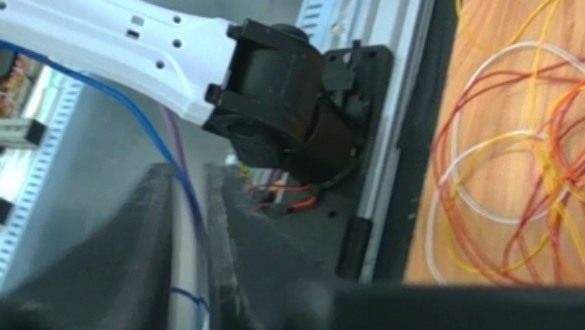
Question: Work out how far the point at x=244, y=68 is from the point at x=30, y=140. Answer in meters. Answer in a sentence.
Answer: A straight line from the point at x=244, y=68 to the point at x=30, y=140 would be 0.503 m long.

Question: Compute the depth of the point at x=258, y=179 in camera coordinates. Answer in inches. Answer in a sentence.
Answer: From the lens, the point at x=258, y=179 is about 23.5 in away.

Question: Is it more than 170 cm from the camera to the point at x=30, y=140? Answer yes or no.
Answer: No

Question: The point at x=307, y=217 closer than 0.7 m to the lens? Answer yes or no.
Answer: Yes

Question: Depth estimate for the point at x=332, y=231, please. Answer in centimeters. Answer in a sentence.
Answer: From where the picture was taken, the point at x=332, y=231 is about 53.1 cm away.

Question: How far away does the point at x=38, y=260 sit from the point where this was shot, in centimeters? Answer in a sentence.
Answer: In this image, the depth of the point at x=38, y=260 is roughly 75.9 cm.

